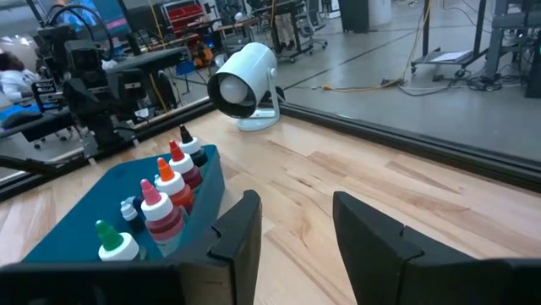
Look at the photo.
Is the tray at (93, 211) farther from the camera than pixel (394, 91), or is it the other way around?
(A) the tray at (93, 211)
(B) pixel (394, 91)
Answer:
(B)
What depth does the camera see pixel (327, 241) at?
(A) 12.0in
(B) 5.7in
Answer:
(A)
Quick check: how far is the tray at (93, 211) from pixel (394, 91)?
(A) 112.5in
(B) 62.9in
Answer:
(A)
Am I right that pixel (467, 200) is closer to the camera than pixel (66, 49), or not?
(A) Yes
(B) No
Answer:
(A)
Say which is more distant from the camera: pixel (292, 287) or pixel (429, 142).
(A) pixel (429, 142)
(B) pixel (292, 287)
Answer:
(A)
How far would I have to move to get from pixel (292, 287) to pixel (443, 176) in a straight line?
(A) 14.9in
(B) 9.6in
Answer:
(B)
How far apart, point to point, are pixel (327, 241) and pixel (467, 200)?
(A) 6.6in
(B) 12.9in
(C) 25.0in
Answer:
(A)
